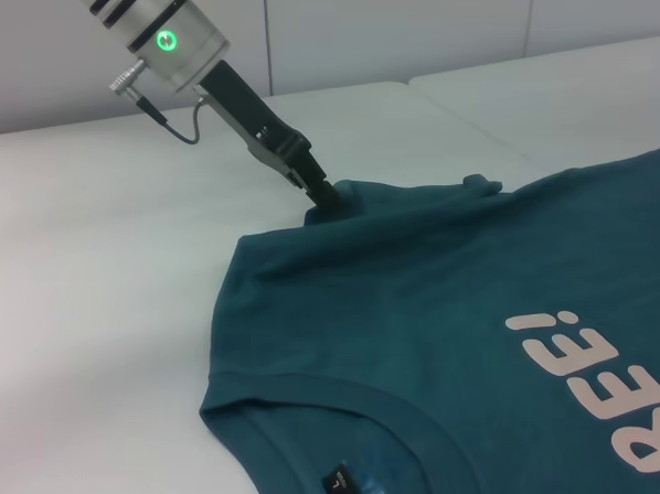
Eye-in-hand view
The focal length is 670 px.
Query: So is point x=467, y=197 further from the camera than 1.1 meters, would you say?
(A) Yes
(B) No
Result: B
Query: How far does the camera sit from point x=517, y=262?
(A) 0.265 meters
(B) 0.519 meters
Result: B
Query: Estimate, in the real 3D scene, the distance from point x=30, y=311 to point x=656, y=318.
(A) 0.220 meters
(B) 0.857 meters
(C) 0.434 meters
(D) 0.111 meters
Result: C
